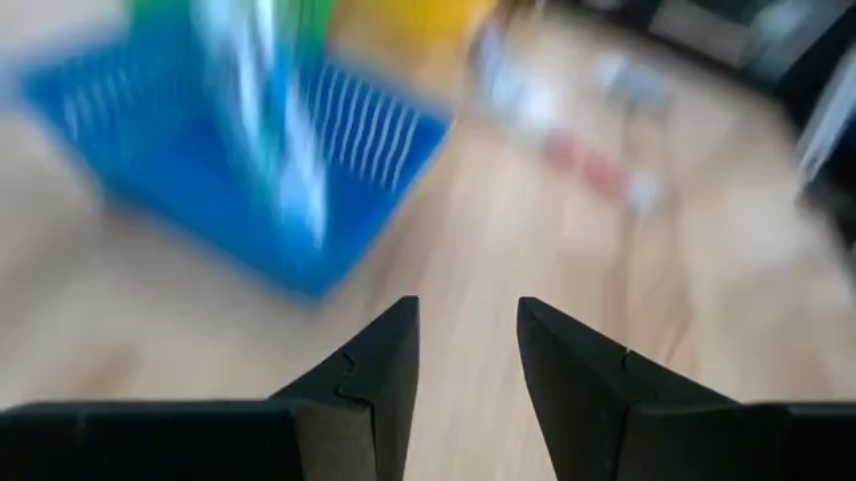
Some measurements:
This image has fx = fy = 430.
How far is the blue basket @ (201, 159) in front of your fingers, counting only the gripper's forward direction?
~5.6 in.

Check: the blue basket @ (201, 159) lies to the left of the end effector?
Yep.

